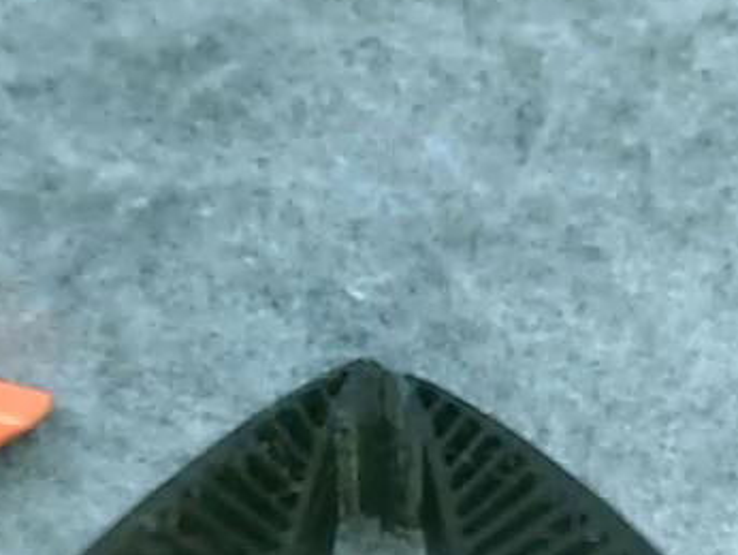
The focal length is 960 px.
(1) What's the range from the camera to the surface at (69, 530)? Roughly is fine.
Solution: 127mm.
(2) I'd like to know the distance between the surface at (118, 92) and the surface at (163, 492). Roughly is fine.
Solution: 45mm.
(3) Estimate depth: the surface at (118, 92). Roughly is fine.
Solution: 112mm.
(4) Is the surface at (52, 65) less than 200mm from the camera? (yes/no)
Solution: Yes.
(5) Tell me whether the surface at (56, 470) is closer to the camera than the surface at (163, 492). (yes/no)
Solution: No.
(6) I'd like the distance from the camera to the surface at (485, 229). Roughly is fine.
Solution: 112mm.
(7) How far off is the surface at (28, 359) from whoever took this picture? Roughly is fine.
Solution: 121mm.
